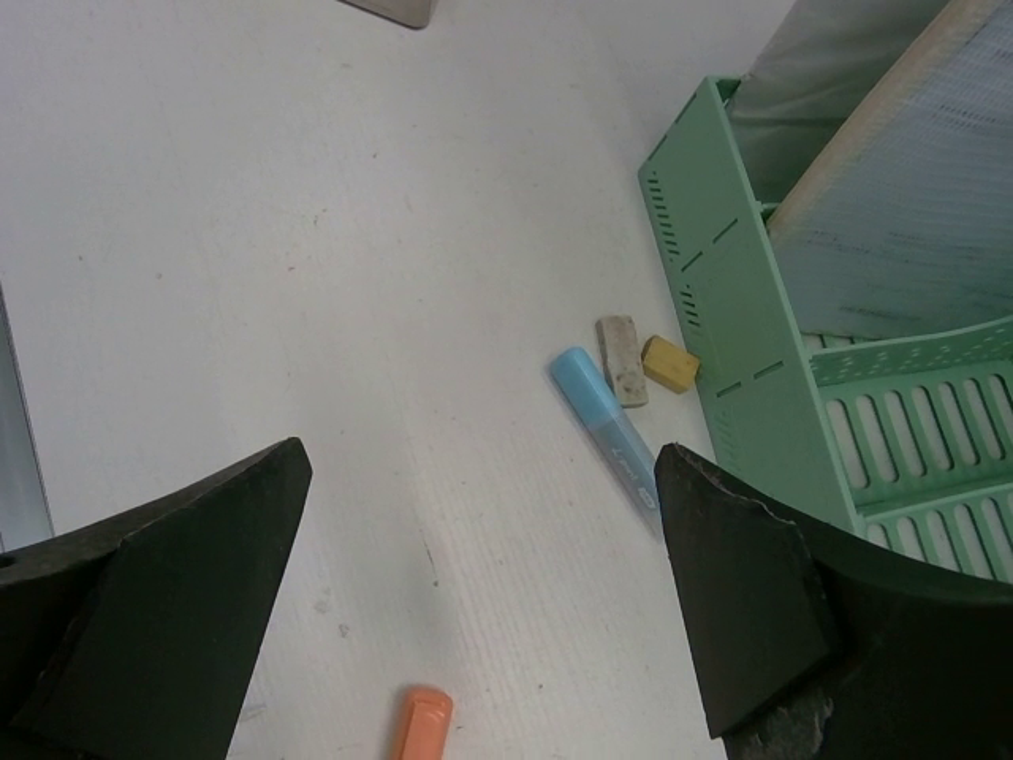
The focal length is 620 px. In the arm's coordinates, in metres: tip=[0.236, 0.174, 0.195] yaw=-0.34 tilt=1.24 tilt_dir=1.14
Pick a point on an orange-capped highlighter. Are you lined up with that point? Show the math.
Orange-capped highlighter: pixel (428, 708)
Where the gripper would land if lowered vertically: (403, 536)
Error right in the picture ≈ 0.014 m
Error up in the picture ≈ -0.077 m
Picture right, in the arm's axes = (cos(yaw), sin(yaw)) = (cos(-0.34), sin(-0.34)) = (0.943, -0.333)
Picture up, in the arm's axes = (-sin(yaw), cos(yaw)) = (0.333, 0.943)
Move = error right × picture right + error up × picture up = 0.014 × (0.943, -0.333) + (-0.077) × (0.333, 0.943) = (-0.012, -0.077) m
Target = tip + move = (0.236, 0.174) + (-0.012, -0.077) = (0.224, 0.097) m
Distance to move = √((-0.012)² + (-0.077)²) = 0.078 m
Lined up (within 0.02 m)? 0.078 ≥ 0.02, so no
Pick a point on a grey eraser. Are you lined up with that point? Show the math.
Grey eraser: pixel (618, 331)
Where the gripper would land if lowered vertically: (403, 536)
Error right in the picture ≈ 0.116 m
Error up in the picture ≈ 0.119 m
Picture right, in the arm's axes = (cos(yaw), sin(yaw)) = (cos(-0.34), sin(-0.34)) = (0.943, -0.333)
Picture up, in the arm's axes = (-sin(yaw), cos(yaw)) = (0.333, 0.943)
Move = error right × picture right + error up × picture up = 0.116 × (0.943, -0.333) + 0.119 × (0.333, 0.943) = (0.149, 0.074) m
Target = tip + move = (0.236, 0.174) + (0.149, 0.074) = (0.385, 0.248) m
Distance to move = √(0.149² + 0.074²) = 0.166 m
Lined up (within 0.02 m)? 0.166 ≥ 0.02, so no
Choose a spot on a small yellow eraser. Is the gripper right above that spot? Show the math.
Small yellow eraser: pixel (670, 364)
Where the gripper would land if lowered vertically: (403, 536)
Error right in the picture ≈ 0.147 m
Error up in the picture ≈ 0.102 m
Picture right, in the arm's axes = (cos(yaw), sin(yaw)) = (cos(-0.34), sin(-0.34)) = (0.943, -0.333)
Picture up, in the arm's axes = (-sin(yaw), cos(yaw)) = (0.333, 0.943)
Move = error right × picture right + error up × picture up = 0.147 × (0.943, -0.333) + 0.102 × (0.333, 0.943) = (0.173, 0.047) m
Target = tip + move = (0.236, 0.174) + (0.173, 0.047) = (0.409, 0.221) m
Distance to move = √(0.173² + 0.047²) = 0.179 m
Lined up (within 0.02 m)? 0.179 ≥ 0.02, so no
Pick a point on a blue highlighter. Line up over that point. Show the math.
Blue highlighter: pixel (575, 372)
Where the gripper would land if lowered vertically: (403, 536)
Error right in the picture ≈ 0.086 m
Error up in the picture ≈ 0.089 m
Picture right, in the arm's axes = (cos(yaw), sin(yaw)) = (cos(-0.34), sin(-0.34)) = (0.943, -0.333)
Picture up, in the arm's axes = (-sin(yaw), cos(yaw)) = (0.333, 0.943)
Move = error right × picture right + error up × picture up = 0.086 × (0.943, -0.333) + 0.089 × (0.333, 0.943) = (0.111, 0.055) m
Target = tip + move = (0.236, 0.174) + (0.111, 0.055) = (0.347, 0.229) m
Distance to move = √(0.111² + 0.055²) = 0.124 m
Already lined up (within 0.02 m)? 0.124 ≥ 0.02, so no
